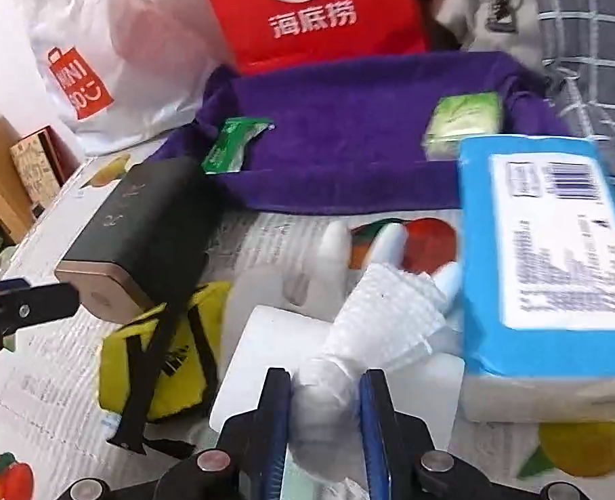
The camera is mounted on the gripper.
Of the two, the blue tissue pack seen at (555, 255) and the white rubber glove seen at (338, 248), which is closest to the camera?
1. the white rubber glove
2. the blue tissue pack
2
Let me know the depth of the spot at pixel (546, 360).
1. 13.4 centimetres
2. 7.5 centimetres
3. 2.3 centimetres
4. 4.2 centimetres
1
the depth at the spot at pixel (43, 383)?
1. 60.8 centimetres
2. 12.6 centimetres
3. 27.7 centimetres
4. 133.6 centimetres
3
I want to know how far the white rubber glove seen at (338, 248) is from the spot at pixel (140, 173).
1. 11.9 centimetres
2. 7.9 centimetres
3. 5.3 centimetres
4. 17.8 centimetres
4
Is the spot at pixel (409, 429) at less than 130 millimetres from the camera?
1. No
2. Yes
2
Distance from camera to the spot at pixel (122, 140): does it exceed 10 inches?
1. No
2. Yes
2
